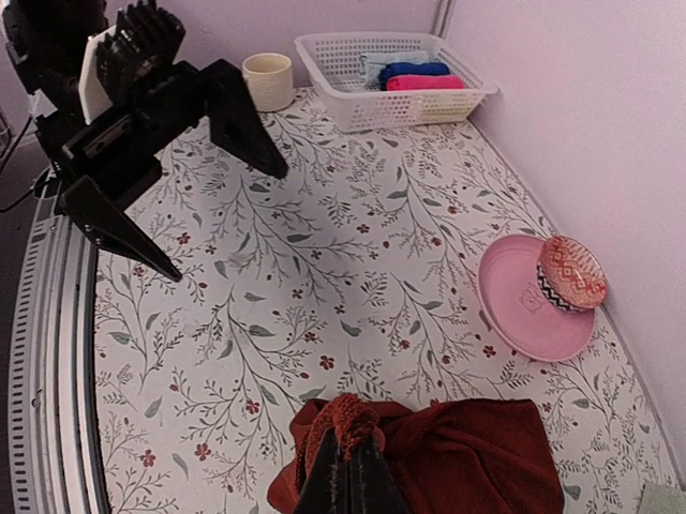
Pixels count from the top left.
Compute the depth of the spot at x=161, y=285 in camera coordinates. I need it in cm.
About 42.2 centimetres.

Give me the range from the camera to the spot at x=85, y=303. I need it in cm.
I'd estimate 39.0 centimetres.

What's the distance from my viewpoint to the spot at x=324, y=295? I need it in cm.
44.1 centimetres or so.

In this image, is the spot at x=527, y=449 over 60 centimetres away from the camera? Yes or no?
No.

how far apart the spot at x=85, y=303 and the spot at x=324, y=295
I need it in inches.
Best guess: 12.5 inches.

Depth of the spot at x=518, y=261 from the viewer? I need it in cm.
Close to 49.4 centimetres.

